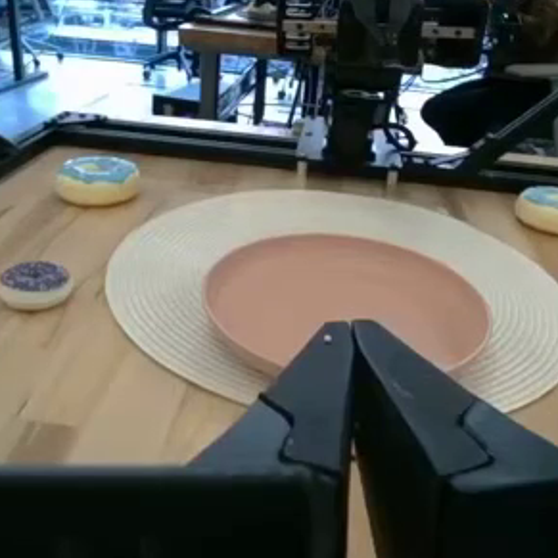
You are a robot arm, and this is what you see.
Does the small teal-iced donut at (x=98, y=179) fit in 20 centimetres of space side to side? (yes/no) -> Yes.
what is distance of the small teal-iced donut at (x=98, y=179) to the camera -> Seen from the camera, the small teal-iced donut at (x=98, y=179) lies at a depth of 60.0 centimetres.
